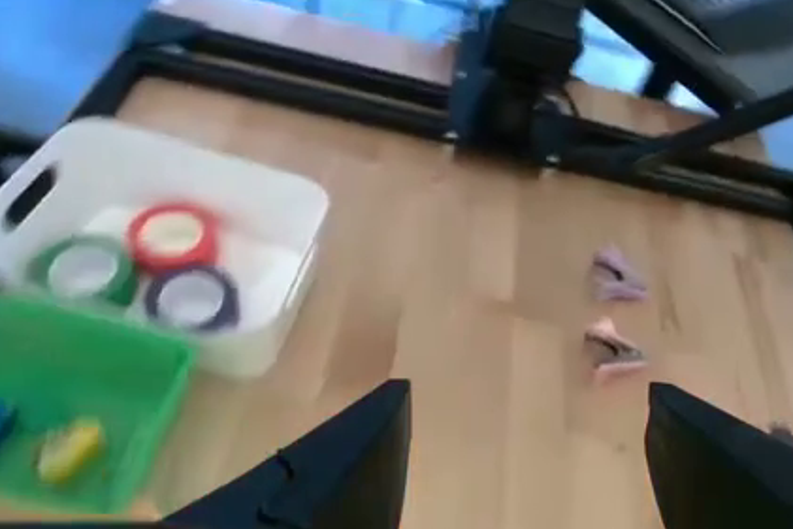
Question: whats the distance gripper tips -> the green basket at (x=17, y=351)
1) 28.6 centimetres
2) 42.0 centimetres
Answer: 2

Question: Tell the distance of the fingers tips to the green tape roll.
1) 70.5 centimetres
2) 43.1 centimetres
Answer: 2

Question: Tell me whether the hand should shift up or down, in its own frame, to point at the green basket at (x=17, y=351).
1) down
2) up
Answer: 1

